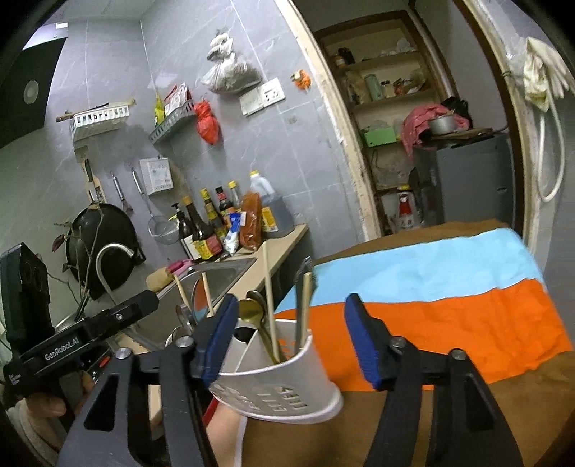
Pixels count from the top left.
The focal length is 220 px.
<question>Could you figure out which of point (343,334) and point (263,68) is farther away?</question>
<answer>point (263,68)</answer>
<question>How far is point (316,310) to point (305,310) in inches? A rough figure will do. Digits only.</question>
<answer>8</answer>
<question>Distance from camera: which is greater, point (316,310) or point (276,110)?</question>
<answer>point (276,110)</answer>
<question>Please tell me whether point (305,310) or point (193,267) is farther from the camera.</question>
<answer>point (193,267)</answer>
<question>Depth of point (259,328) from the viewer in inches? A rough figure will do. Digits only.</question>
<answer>8</answer>
